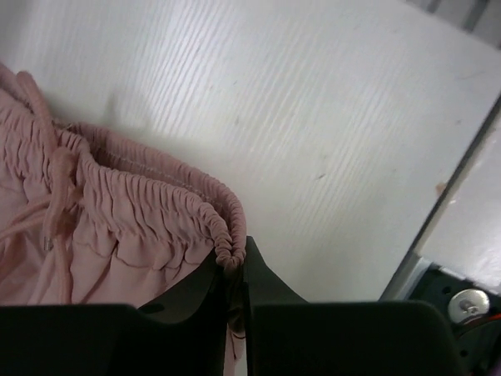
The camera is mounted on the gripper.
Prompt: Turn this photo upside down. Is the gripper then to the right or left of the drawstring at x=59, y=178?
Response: left

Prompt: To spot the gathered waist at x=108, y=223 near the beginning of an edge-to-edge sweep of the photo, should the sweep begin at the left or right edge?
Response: left

